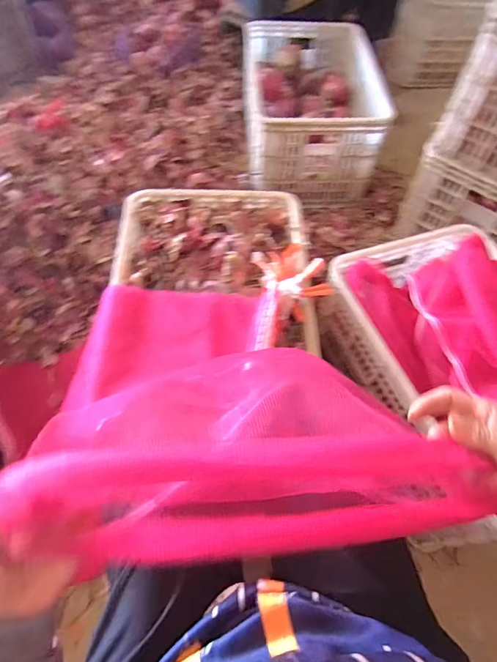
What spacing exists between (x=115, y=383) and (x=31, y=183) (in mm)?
625

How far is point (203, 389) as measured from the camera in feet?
1.58

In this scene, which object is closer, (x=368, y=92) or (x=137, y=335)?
(x=137, y=335)

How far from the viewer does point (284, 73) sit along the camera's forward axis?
125.6cm

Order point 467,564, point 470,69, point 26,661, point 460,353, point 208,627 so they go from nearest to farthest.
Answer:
point 26,661 → point 208,627 → point 460,353 → point 467,564 → point 470,69

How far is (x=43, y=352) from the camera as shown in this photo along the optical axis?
83.7 cm

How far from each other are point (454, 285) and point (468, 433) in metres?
0.43

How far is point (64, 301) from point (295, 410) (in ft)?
2.19

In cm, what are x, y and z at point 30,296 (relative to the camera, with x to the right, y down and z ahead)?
(-45.3, -7.1, 85.2)

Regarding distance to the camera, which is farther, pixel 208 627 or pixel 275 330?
pixel 275 330

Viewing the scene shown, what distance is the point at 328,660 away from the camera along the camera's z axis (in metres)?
0.30

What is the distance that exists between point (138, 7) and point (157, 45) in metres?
0.47

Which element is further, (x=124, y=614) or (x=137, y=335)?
(x=137, y=335)

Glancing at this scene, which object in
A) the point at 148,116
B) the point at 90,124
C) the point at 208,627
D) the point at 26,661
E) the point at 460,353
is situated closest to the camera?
the point at 26,661

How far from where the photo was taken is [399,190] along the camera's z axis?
1307mm

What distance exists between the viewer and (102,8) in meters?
1.82

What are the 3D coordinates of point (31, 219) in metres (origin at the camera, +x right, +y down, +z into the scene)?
(-0.470, -0.242, 0.887)

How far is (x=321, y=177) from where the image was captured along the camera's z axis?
121.5 centimetres

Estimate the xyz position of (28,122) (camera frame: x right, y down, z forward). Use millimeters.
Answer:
(-580, -551, 1085)

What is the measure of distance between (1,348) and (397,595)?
778mm

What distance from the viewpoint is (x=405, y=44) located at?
170.2 cm

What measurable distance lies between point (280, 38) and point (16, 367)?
4.274 feet

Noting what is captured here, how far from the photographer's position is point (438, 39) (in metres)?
1.66
